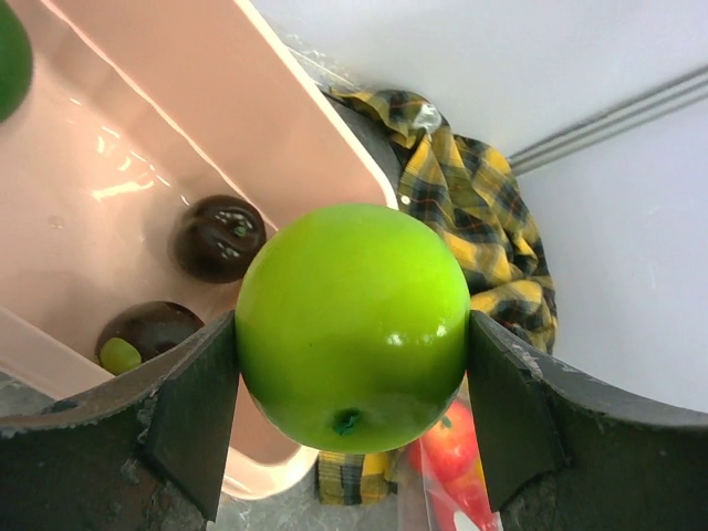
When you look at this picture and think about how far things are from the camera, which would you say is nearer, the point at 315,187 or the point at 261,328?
Going with the point at 261,328.
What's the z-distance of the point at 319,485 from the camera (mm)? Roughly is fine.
364 mm or so.
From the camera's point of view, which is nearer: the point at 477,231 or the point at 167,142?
Pretty sure it's the point at 167,142.
